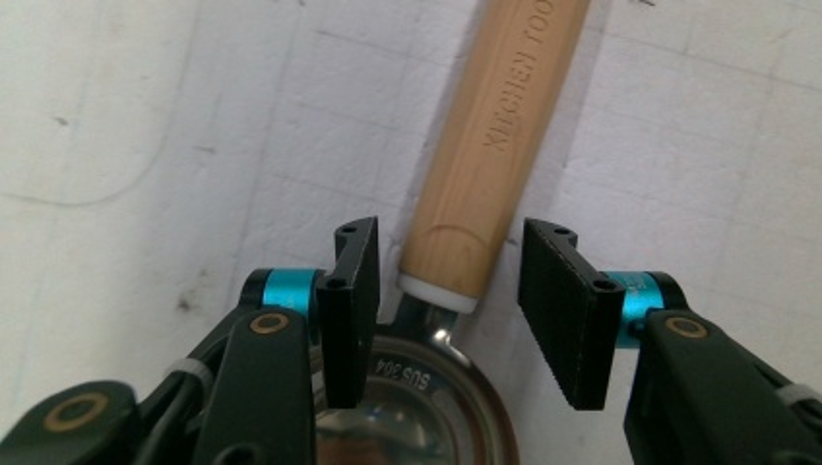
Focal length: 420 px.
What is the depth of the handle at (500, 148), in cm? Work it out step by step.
Real span ≈ 2.3 cm
Opposite edges: (443, 128), (534, 161)
Span in the image = √((534 - 443)² + (161 - 128)²) = 97 px
Distance from the camera = focal length × real span / span in the image = 420 × 2.3 / 97 = 10.0 cm
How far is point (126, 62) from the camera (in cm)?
10.8
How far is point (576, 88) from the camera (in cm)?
11.0
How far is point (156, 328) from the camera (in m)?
0.11
